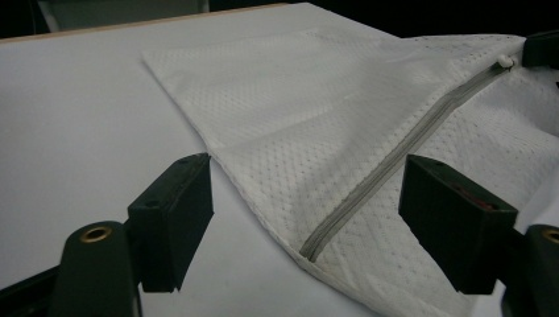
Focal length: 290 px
**Question:** Estimate depth: pixel (x=356, y=60).
**Answer:** 386 mm

**Question:** Report the depth value at pixel (x=99, y=209).
**Answer:** 177 mm

**Question:** depth of pixel (x=202, y=52) relative to pixel (x=389, y=161), how much more
**Answer:** 128 mm

**Question:** Distance of pixel (x=389, y=161) relative to pixel (x=351, y=197)?
**Answer:** 48 mm

